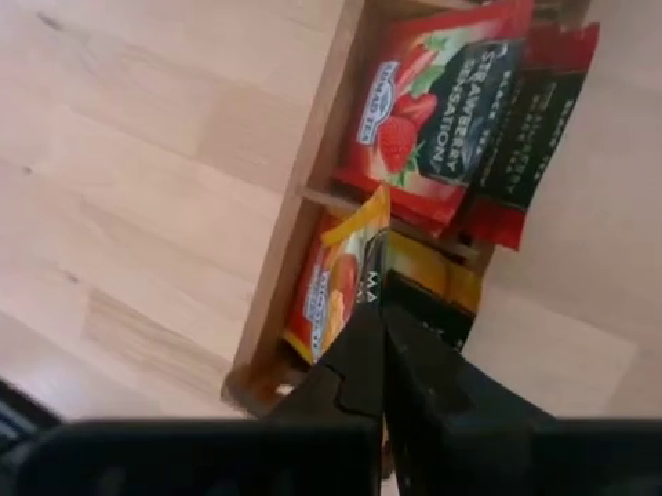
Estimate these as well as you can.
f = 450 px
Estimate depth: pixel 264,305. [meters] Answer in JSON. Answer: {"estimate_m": 0.181}
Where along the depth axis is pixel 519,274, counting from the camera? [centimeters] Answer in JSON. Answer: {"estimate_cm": 19.1}
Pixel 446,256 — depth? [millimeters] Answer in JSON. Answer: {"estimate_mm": 141}
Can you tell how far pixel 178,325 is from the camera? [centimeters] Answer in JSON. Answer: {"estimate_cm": 25.4}
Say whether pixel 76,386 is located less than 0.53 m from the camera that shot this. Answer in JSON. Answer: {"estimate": true}
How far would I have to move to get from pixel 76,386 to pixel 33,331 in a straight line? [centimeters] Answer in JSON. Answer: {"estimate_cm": 4.7}
